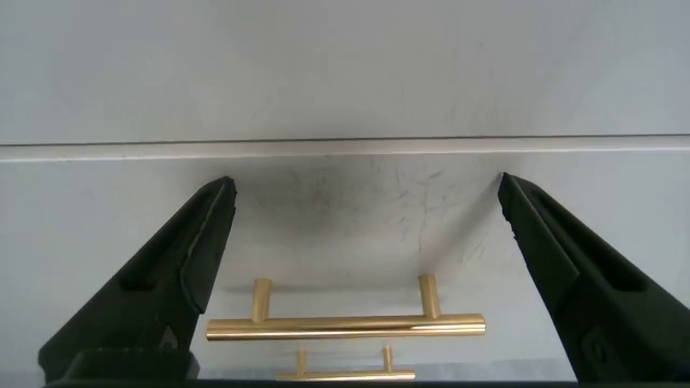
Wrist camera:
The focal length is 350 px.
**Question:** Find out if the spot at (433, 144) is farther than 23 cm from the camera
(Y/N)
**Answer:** N.

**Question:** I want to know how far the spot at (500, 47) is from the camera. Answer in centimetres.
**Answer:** About 9.5 cm.

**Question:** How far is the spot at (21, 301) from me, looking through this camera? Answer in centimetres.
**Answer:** About 17.6 cm.

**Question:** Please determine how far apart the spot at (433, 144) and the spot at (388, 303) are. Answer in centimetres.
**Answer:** About 9.7 cm.

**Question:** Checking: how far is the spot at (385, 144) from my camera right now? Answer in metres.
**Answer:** About 0.114 m.

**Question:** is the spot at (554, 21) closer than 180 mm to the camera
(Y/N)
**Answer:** Y.

